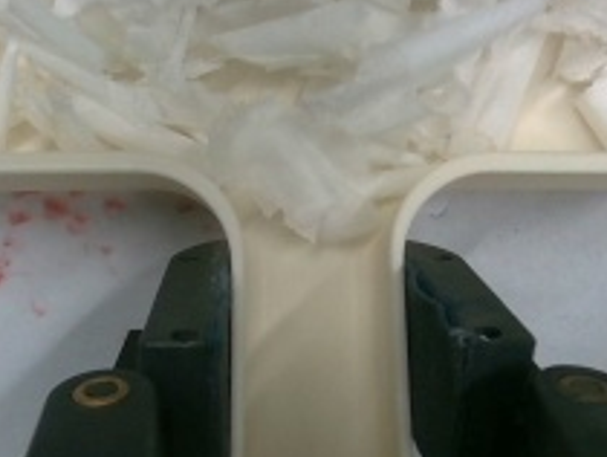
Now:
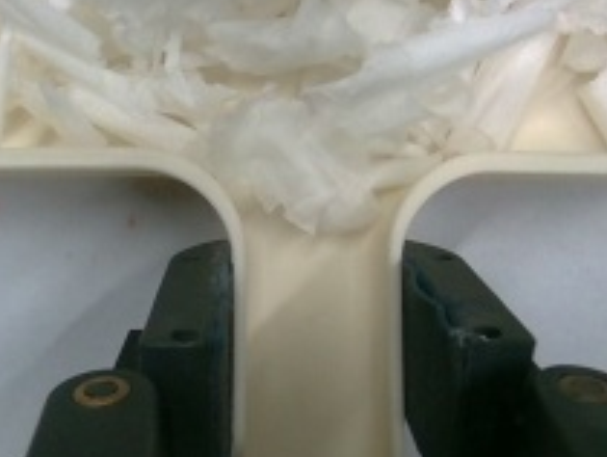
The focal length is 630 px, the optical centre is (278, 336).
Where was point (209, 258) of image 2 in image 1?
on the gripper
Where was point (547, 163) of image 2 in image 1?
moved
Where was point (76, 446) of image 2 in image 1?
on the gripper
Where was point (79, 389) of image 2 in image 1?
on the gripper
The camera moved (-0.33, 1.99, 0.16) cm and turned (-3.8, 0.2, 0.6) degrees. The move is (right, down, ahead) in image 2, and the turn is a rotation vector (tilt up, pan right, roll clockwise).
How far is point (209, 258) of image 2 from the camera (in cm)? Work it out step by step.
In image 1: it moves with the camera, so can't triangulate
Estimated depth ≈ 8.6 cm
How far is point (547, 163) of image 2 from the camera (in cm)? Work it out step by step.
In image 1: it moved, so can't triangulate
Estimated depth ≈ 9.0 cm
